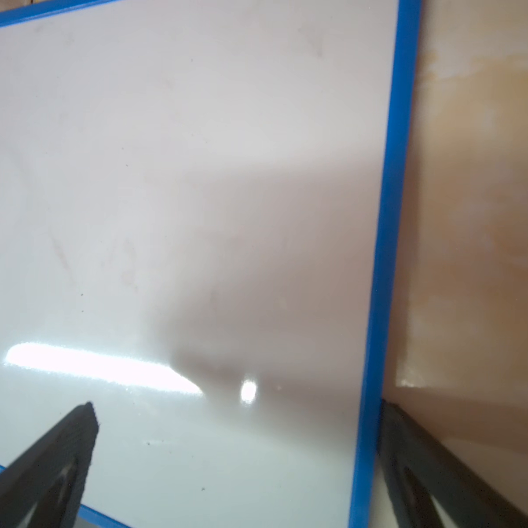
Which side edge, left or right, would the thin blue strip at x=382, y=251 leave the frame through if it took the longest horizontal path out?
left
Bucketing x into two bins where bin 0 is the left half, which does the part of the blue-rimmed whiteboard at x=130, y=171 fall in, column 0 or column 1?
column 0
